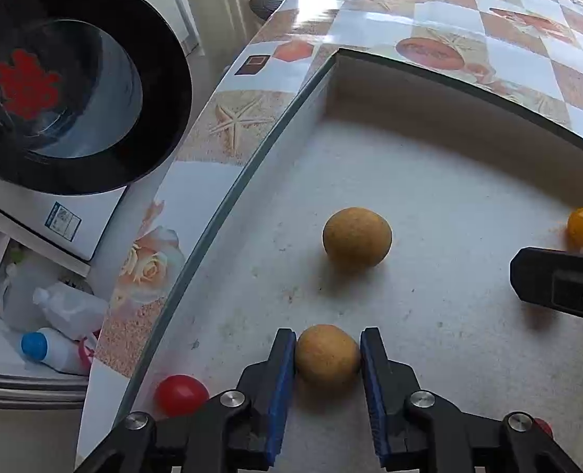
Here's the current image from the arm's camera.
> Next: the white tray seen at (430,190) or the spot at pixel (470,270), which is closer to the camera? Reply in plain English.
Of the white tray seen at (430,190) and the spot at pixel (470,270), the one in front from the camera's view is the spot at pixel (470,270).
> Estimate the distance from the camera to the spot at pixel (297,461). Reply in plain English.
The range from the camera to the spot at pixel (297,461) is 4 in.
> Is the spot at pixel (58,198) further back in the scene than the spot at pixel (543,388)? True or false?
true
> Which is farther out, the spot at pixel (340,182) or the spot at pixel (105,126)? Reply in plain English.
Comparing the spot at pixel (340,182) with the spot at pixel (105,126), the object at greater depth is the spot at pixel (105,126).
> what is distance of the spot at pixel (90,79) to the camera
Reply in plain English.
The spot at pixel (90,79) is at a depth of 25 in.
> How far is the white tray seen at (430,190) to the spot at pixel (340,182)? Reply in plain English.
The distance from the white tray seen at (430,190) to the spot at pixel (340,182) is 2 in.
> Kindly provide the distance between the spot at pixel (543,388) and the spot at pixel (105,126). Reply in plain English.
The spot at pixel (105,126) lies at a distance from the spot at pixel (543,388) of about 30 in.
